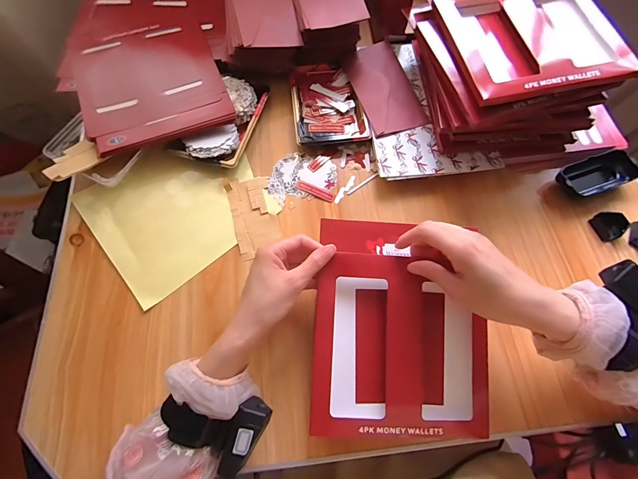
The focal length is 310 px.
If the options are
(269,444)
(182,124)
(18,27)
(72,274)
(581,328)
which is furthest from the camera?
(18,27)

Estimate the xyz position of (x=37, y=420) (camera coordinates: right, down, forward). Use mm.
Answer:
(-320, 206, 355)

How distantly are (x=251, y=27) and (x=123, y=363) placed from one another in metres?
0.49

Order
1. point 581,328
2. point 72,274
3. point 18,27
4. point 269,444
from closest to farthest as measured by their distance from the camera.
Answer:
1. point 581,328
2. point 269,444
3. point 72,274
4. point 18,27

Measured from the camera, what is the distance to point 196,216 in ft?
1.48

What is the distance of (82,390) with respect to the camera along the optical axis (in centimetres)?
36.6

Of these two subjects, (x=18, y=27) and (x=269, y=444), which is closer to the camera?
(x=269, y=444)

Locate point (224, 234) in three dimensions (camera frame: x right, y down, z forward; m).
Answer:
(-0.133, -0.007, 0.437)

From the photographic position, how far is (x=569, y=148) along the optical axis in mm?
474

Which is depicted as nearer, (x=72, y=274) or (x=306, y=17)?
(x=72, y=274)

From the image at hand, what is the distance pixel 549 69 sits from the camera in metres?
0.38

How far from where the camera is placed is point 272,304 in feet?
1.04

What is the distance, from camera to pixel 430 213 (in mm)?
449

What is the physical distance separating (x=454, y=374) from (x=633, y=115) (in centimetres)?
143.7

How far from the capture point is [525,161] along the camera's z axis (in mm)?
478

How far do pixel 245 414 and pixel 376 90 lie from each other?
468 millimetres

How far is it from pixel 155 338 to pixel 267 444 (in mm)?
183

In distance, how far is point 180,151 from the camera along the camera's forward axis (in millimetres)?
461

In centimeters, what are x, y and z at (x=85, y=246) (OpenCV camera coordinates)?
(-32.1, 0.9, 43.0)

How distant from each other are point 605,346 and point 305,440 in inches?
11.91

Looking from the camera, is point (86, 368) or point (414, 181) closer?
point (86, 368)

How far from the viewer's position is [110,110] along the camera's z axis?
45.9cm

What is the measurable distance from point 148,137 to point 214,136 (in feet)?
0.30
